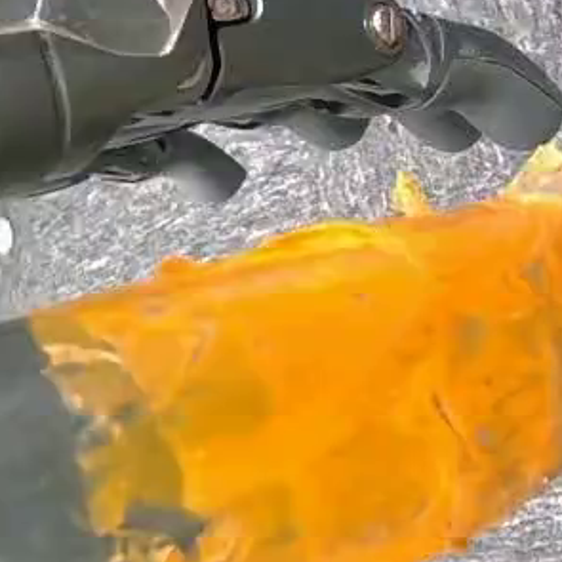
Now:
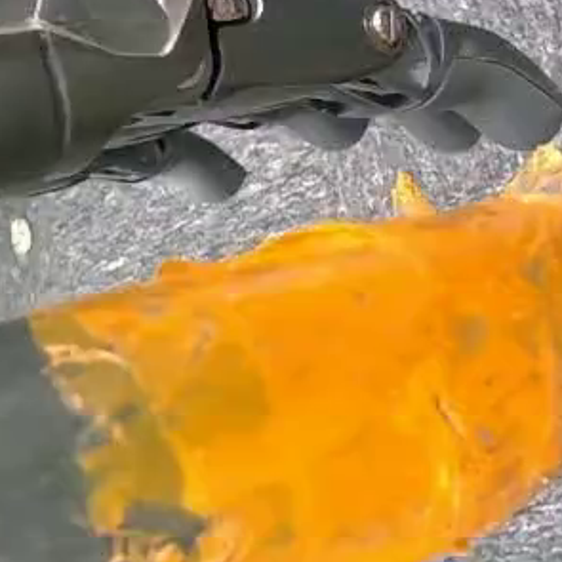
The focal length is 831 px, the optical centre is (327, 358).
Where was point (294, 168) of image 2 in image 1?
[275, 167]
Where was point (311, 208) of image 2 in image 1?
[293, 207]
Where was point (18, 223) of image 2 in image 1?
out of view
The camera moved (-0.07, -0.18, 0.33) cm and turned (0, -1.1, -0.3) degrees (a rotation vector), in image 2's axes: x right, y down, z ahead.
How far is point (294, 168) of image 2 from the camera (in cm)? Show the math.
Match in image 1: (275, 167)
Lens distortion: small
Corrected for the turn = (275, 167) rotated by (0, 1.1, 0.3) degrees = (292, 167)
Parallax in x = 292 − 294 = -2 px, too small to triangulate
Depth by eye ≈ 68.5 cm
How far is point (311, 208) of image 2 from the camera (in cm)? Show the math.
Match in image 1: (293, 207)
Lens distortion: small
Corrected for the turn = (293, 207) rotated by (0, 1.1, 0.3) degrees = (310, 207)
Parallax in x = 310 − 311 = -1 px, too small to triangulate
Depth by eye ≈ 67.7 cm
